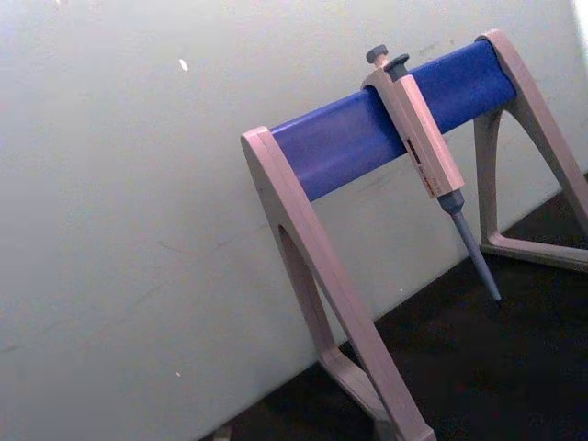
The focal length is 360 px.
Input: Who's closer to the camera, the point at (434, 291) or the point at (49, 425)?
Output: The point at (49, 425)
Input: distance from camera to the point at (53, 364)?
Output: 37.4 cm
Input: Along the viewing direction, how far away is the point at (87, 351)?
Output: 38.2 cm
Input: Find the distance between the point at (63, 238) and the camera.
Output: 35.7 cm
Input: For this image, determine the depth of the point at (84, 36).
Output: 33.9 cm
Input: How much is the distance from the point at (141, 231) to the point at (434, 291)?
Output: 36.9 cm
